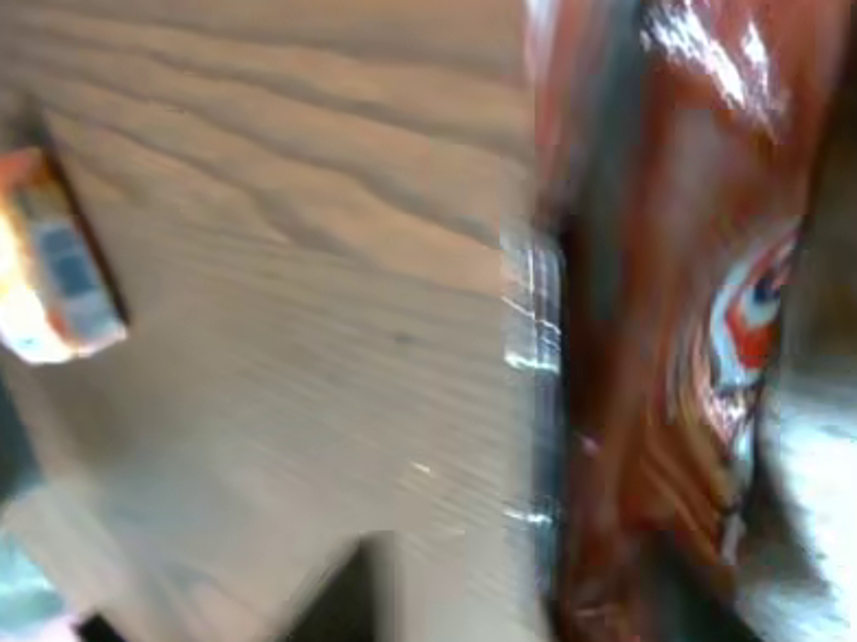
Q: Say whether the arm needs to shift left or right to align with the packet at x=687, y=307.
1. left 2. right
A: 2
Q: How far ahead of the fingertips, along the gripper's axis, is the packet at x=687, y=307?
A: 0.008m
